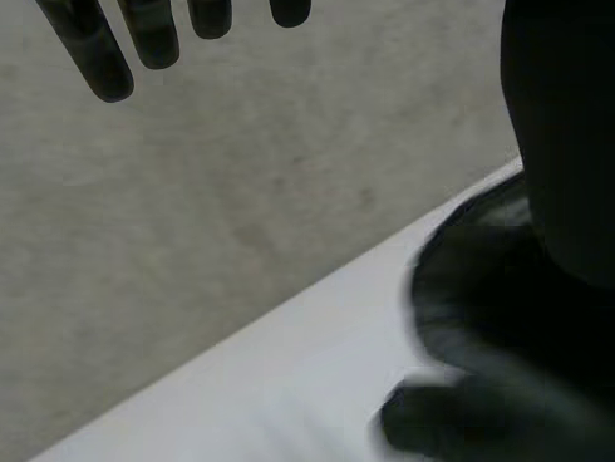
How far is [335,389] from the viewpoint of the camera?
432mm

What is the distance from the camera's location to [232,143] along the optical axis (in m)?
0.65

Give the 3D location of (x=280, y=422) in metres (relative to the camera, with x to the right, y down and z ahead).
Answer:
(-0.023, 0.162, 0.423)

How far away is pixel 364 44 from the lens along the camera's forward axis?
713 millimetres

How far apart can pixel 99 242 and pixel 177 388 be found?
0.20m

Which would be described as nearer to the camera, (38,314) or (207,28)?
(207,28)

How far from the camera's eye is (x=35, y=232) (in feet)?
1.86

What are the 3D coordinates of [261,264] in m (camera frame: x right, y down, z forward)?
(-0.063, 0.045, 0.678)

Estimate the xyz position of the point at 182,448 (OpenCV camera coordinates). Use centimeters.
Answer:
(-11.4, 19.8, 45.5)

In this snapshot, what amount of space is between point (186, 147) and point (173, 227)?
0.10 metres

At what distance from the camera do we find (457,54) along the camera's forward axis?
778 mm

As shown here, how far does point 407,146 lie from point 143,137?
387 mm

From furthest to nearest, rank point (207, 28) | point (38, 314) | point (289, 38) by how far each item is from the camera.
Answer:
point (289, 38), point (38, 314), point (207, 28)

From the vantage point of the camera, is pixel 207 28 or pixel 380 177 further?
pixel 380 177

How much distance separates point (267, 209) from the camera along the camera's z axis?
675mm

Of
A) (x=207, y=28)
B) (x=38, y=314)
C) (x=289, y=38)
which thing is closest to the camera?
(x=207, y=28)

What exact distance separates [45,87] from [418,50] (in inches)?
20.62

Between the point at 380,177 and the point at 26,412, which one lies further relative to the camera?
the point at 380,177

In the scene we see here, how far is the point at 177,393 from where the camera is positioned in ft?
1.87

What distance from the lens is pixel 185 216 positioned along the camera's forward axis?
2.075 feet

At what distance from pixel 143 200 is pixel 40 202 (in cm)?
11.5

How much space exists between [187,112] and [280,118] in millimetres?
126

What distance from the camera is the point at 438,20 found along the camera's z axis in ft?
2.49
